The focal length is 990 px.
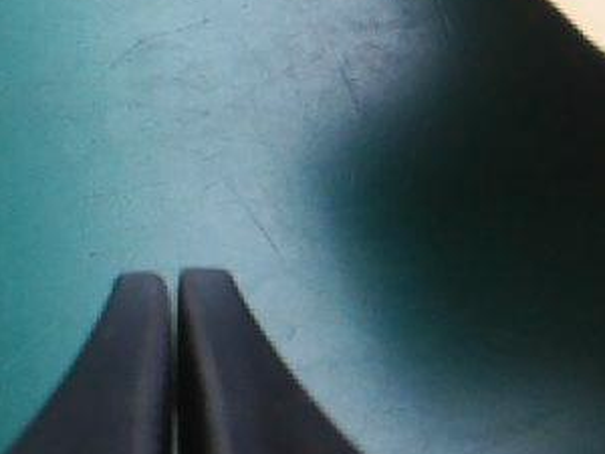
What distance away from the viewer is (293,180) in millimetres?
300

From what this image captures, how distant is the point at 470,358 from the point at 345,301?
3.5cm

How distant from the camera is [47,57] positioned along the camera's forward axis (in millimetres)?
307

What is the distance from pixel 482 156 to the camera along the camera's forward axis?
0.312 metres

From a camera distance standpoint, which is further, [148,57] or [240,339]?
[148,57]

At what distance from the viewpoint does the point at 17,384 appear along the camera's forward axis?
10.46 inches

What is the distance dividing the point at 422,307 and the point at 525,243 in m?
0.037

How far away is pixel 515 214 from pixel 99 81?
0.131 meters

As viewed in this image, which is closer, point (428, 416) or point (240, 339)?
point (240, 339)

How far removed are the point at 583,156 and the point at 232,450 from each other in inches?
9.99

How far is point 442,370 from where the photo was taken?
284mm

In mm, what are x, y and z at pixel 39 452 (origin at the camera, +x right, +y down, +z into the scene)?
(-21, 18, 80)

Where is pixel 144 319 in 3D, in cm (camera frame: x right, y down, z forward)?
(-1.6, 0.9, 10.3)

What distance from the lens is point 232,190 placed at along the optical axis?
297 mm

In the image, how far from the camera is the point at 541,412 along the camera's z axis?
0.928ft

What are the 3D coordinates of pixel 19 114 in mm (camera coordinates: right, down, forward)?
(-87, -34, 298)

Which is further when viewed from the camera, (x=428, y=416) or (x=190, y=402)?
(x=428, y=416)

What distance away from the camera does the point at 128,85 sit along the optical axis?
0.307 meters

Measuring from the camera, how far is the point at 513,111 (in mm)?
320

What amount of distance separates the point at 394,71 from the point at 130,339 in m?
0.235

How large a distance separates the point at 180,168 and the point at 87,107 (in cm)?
3.6
